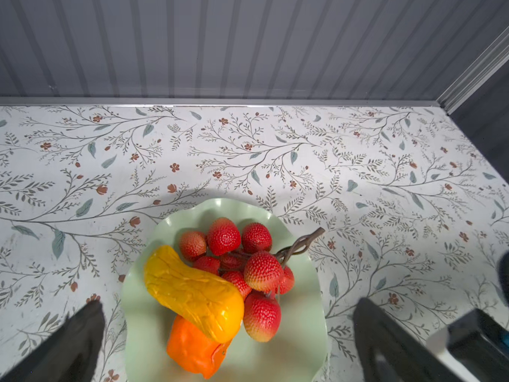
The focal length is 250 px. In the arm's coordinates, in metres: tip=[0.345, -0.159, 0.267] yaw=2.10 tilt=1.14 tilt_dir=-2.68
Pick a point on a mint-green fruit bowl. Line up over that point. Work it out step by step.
Mint-green fruit bowl: pixel (276, 366)
Spot straight below the gripper: (196, 355)
Gap right in the picture ~ 0.090 m
Gap up in the picture ~ -0.006 m
Picture right, in the arm's axes = (cos(yaw), sin(yaw)) = (cos(2.10), sin(2.10)) = (-0.505, 0.863)
Picture up, in the arm's axes = (-sin(yaw), cos(yaw)) = (-0.863, -0.505)
Move = gap right * picture right + gap up * picture up = 0.090 * (-0.505, 0.863) + (-0.006) * (-0.863, -0.505) = (-0.040, 0.081) m
Target = tip + move = (0.345, -0.159) + (-0.040, 0.081) = (0.305, -0.078) m
Distance to move = sqrt((-0.040)**2 + 0.081**2) = 0.090 m
Already lined up (within 0.02 m)? 0.090 >= 0.02, so no
